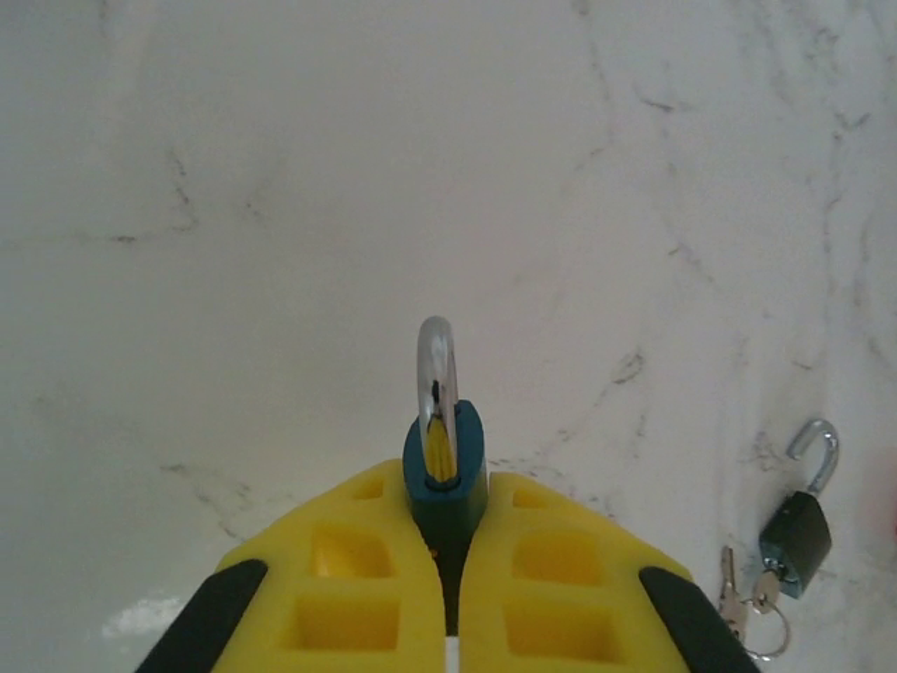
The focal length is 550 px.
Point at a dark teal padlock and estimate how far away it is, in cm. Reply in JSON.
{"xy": [795, 539], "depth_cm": 20.6}
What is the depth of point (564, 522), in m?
0.074
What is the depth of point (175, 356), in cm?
8.9
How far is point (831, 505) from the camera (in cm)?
24.8
